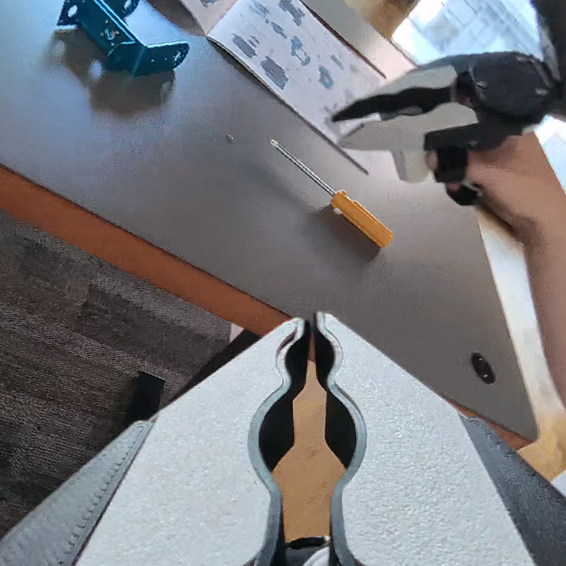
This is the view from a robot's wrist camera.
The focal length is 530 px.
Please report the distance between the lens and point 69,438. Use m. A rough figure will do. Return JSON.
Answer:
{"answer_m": 1.31}
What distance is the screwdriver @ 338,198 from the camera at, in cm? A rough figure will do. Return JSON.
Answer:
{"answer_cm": 50}
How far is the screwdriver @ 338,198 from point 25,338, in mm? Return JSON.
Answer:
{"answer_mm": 1175}
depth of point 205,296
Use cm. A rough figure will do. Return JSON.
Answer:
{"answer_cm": 37}
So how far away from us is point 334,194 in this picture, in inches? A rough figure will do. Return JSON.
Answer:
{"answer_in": 20}
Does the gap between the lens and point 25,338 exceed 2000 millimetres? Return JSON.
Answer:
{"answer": false}
